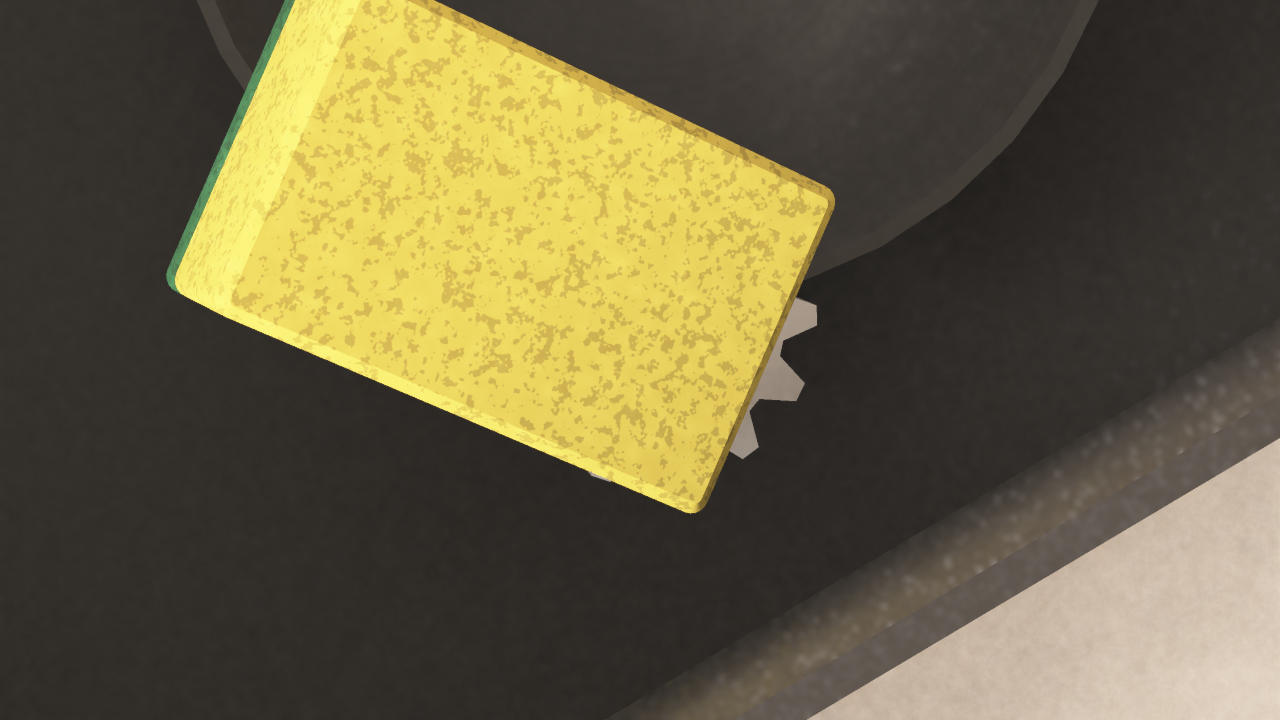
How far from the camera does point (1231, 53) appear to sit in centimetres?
64.9

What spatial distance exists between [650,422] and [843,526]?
125 mm

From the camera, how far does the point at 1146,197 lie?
0.648m

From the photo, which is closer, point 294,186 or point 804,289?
point 294,186

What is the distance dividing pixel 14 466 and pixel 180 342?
0.041 meters

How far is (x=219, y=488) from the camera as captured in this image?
0.646 meters

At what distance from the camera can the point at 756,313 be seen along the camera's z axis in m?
0.534

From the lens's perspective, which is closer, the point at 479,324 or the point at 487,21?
the point at 479,324

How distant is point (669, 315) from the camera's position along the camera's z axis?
52.9cm

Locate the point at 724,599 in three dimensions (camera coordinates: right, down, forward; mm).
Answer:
(17, 47, 646)

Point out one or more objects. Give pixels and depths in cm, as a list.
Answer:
- sponge [503, 239]: 51.8 cm

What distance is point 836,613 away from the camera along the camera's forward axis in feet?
1.851

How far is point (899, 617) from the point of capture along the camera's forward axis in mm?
484

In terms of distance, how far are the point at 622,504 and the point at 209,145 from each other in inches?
4.26

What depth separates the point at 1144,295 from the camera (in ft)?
2.125

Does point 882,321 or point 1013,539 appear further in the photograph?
point 882,321

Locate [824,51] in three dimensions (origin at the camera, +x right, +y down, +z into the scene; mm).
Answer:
(36, -60, 642)

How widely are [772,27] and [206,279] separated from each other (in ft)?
0.558
